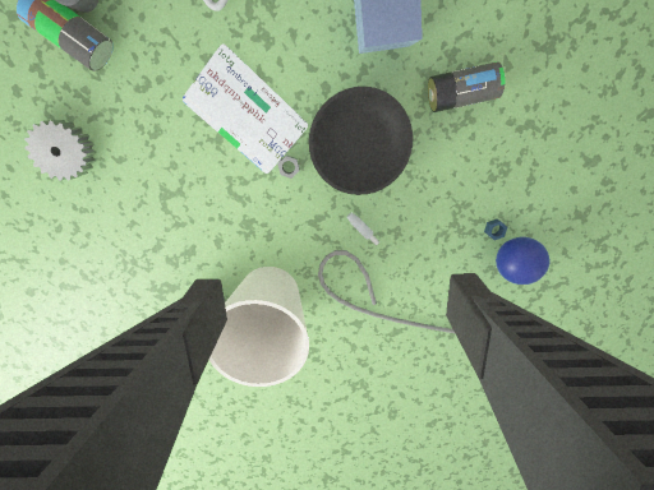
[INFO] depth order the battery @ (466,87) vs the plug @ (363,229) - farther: The plug
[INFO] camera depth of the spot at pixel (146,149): 313 millimeters
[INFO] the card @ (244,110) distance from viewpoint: 303 millimeters
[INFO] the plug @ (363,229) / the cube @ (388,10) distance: 161 millimeters
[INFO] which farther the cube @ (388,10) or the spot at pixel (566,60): The spot at pixel (566,60)
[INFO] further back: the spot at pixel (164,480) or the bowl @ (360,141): The spot at pixel (164,480)
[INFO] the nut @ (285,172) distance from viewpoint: 314 millimeters
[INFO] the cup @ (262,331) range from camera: 348 millimeters
